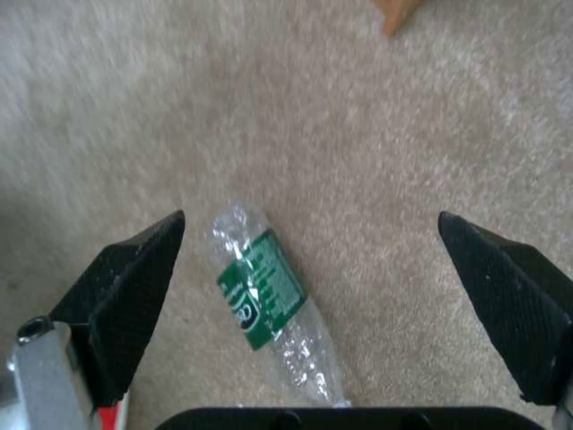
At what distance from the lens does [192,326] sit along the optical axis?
32.4 cm

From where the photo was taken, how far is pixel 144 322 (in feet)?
0.295

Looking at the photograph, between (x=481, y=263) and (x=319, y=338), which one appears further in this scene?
(x=319, y=338)

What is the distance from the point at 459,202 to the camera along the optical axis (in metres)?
0.345

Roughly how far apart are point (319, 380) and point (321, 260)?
0.312 ft

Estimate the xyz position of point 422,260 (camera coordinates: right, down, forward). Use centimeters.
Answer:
(15.6, 3.9, 32.8)

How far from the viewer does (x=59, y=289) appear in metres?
0.333

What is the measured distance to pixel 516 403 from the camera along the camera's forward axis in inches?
11.40

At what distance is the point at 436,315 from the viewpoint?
0.315 metres

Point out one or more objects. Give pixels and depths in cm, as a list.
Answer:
- green label (265, 292): 29.3 cm

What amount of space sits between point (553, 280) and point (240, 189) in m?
0.308

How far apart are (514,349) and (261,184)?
293mm

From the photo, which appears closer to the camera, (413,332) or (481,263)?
(481,263)

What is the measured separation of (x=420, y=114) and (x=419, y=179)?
0.061 metres

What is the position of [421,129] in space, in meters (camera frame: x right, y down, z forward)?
(0.168, -0.079, 0.356)

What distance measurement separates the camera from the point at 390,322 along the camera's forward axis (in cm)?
31.4

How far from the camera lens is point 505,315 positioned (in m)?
0.087

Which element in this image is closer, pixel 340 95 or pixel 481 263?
pixel 481 263
